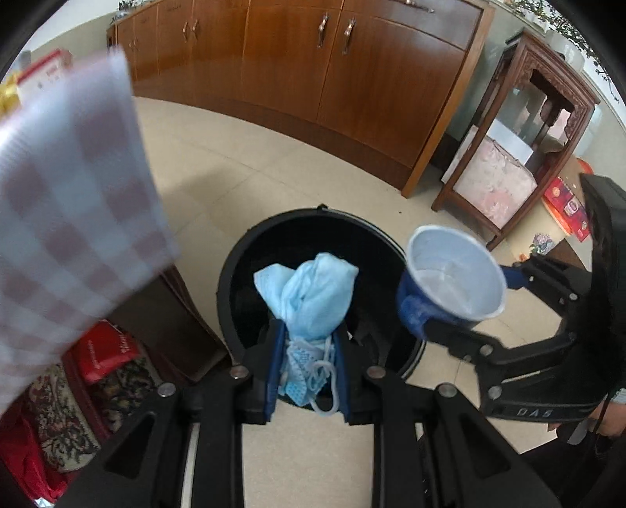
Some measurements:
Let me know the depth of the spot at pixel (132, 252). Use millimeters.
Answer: approximately 83 mm
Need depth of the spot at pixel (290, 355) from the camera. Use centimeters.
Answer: approximately 10.5 cm
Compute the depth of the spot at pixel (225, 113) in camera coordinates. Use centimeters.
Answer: approximately 92.6 cm
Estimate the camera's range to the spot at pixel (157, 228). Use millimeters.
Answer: approximately 86 mm
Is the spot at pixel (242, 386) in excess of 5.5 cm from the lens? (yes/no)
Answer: yes
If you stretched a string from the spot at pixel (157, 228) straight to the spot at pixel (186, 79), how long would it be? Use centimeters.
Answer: approximately 134.9 cm
